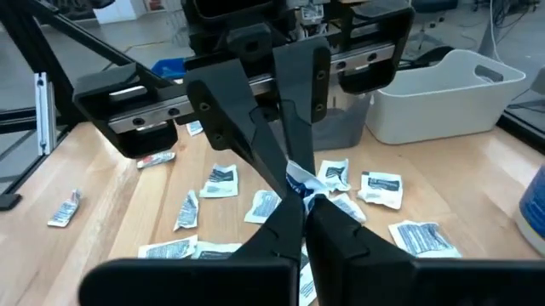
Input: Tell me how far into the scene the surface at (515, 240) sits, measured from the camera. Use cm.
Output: 25.9 cm or so.
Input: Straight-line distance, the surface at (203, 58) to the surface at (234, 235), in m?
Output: About 0.204 m.
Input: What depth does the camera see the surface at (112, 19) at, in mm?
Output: Close to 4713 mm.
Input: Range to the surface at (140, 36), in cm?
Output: About 392.3 cm.
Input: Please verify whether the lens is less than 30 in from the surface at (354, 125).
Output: Yes
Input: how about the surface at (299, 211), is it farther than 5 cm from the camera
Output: Yes
